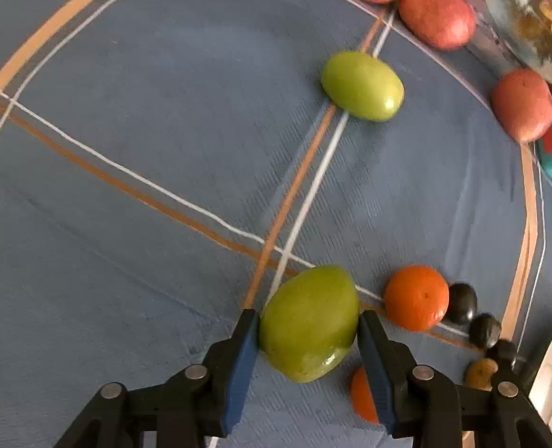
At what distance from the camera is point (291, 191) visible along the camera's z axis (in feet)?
0.489

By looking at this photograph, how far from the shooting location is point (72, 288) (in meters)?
0.112

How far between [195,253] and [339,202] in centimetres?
7.9

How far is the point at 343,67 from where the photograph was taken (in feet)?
0.471

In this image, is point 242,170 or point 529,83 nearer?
point 242,170

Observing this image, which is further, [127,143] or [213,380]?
[127,143]

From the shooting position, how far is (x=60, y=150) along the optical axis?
0.396 feet

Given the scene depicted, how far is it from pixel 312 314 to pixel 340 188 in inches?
3.16

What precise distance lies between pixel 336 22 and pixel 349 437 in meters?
0.282

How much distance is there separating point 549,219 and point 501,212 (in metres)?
0.116

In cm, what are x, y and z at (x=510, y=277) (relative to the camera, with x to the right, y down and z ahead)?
(19.1, 4.2, 18.0)

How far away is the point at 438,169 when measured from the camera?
6.94 inches

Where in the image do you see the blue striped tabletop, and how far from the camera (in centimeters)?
(111, 191), 12.5 centimeters

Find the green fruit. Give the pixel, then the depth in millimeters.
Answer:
[309,324], 97 millimeters

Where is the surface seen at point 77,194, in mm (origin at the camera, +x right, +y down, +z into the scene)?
(-99, -16, 120)

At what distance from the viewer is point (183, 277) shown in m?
0.127

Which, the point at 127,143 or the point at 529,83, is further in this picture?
the point at 529,83

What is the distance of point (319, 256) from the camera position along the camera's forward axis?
0.146 meters

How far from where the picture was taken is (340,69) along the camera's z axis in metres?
0.144
